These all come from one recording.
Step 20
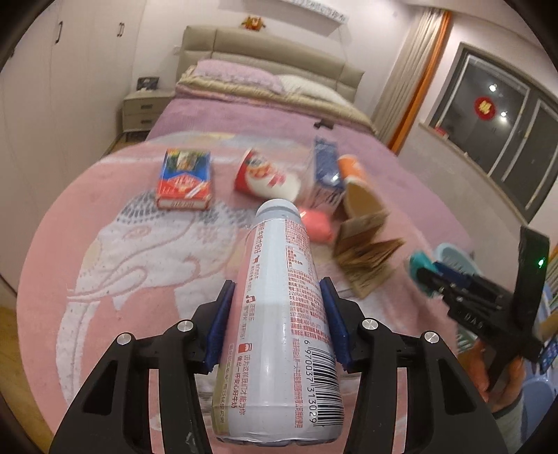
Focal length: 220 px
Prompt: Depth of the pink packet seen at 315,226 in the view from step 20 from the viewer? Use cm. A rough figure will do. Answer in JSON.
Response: {"value_cm": 23}

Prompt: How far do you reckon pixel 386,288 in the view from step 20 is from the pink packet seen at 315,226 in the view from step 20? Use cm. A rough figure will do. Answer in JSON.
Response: {"value_cm": 11}

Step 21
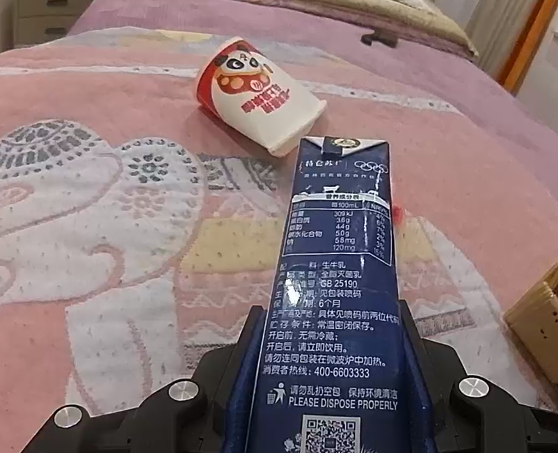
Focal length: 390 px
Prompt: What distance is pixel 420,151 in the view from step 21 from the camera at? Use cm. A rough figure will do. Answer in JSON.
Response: {"value_cm": 28}

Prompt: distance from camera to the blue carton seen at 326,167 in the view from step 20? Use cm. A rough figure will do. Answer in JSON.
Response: {"value_cm": 25}

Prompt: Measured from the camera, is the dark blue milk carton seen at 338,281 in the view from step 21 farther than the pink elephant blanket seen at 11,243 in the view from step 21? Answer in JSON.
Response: {"value": false}

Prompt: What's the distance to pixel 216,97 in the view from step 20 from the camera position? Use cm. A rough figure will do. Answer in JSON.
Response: {"value_cm": 116}

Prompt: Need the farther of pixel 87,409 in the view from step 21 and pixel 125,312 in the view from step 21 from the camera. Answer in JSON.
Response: {"value": "pixel 125,312 in the view from step 21"}

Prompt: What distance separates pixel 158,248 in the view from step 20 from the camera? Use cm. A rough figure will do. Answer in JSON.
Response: {"value_cm": 18}

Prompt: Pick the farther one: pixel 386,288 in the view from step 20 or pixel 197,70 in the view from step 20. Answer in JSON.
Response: {"value": "pixel 197,70 in the view from step 20"}

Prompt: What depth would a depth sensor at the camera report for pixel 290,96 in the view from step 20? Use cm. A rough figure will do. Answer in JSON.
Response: {"value_cm": 136}

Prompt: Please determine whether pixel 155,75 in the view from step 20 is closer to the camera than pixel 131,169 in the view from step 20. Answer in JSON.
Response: {"value": false}

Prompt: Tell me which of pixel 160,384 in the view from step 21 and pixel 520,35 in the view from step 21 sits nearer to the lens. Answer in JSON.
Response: {"value": "pixel 160,384 in the view from step 21"}

